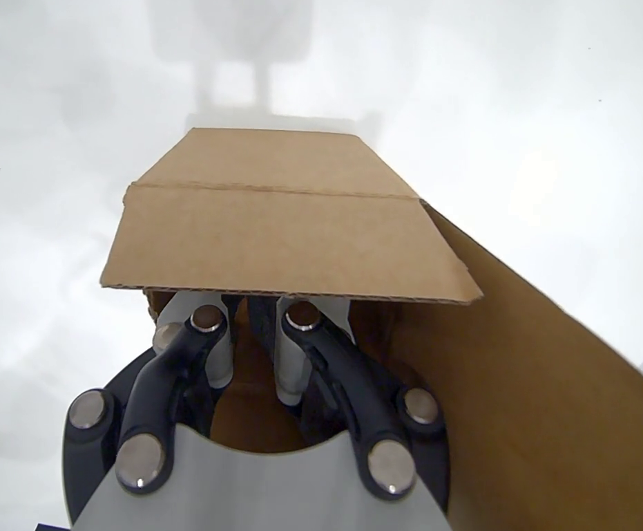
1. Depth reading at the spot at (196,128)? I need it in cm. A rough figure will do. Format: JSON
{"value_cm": 15}
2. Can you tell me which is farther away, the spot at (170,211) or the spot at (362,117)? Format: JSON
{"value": "spot at (362,117)"}
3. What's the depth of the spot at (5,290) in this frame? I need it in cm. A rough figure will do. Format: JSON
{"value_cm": 18}
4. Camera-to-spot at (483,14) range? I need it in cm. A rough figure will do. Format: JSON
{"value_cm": 14}
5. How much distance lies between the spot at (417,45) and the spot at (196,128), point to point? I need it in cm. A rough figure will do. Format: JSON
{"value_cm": 11}
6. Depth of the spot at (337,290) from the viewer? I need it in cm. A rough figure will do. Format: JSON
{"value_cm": 7}
